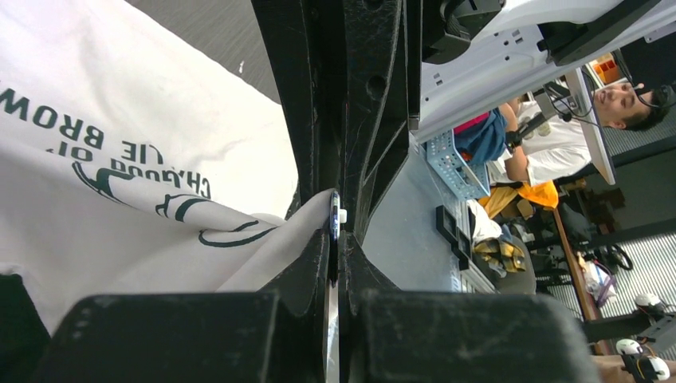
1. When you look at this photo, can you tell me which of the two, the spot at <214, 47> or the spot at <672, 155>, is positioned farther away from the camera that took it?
The spot at <672, 155>
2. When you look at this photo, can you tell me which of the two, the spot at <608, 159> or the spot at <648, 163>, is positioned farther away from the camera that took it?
The spot at <648, 163>
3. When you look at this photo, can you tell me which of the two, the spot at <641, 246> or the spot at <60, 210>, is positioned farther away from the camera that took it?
The spot at <641, 246>
